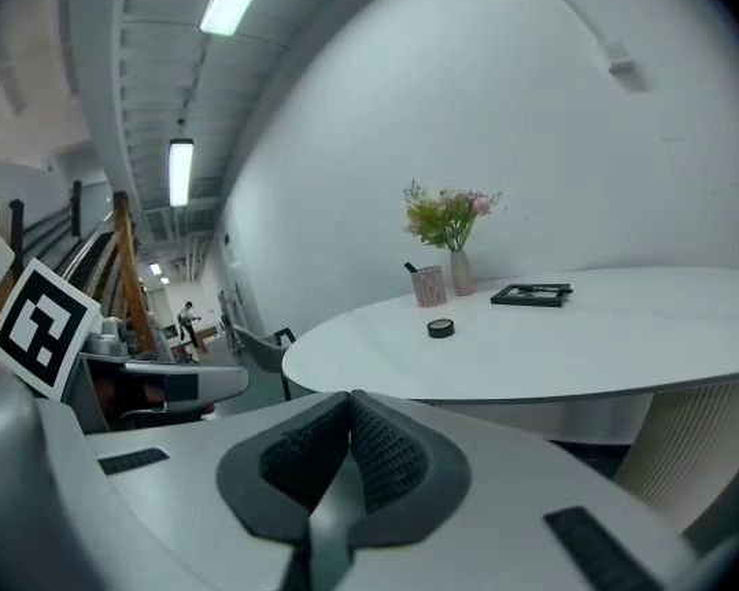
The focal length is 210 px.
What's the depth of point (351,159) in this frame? It's roughly 92.0 cm from the lens.
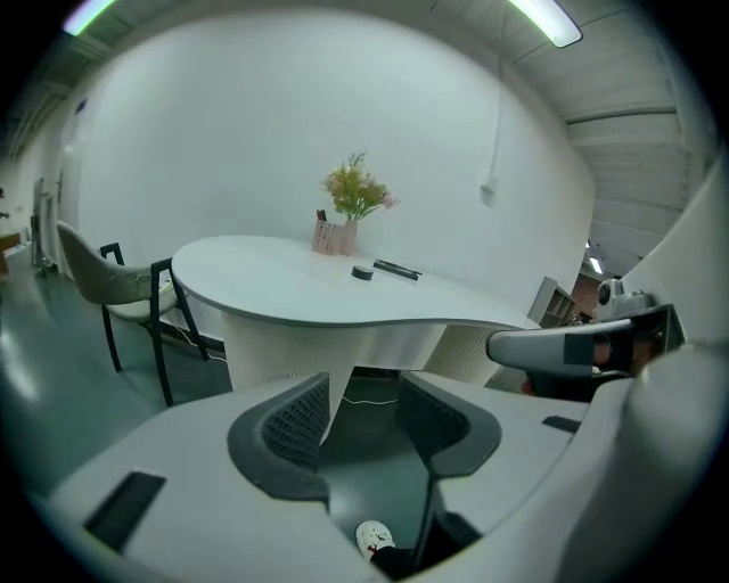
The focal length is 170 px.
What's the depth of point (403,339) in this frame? It's roughly 106.1 cm from the lens.
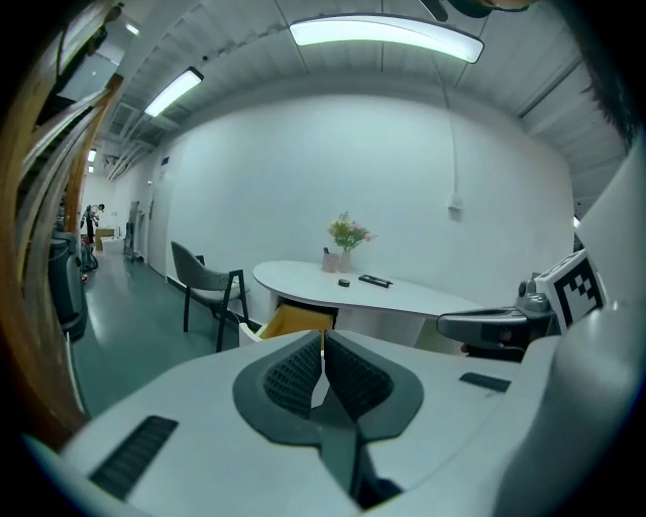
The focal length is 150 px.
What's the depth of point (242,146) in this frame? It's roughly 125.1 cm from the lens.
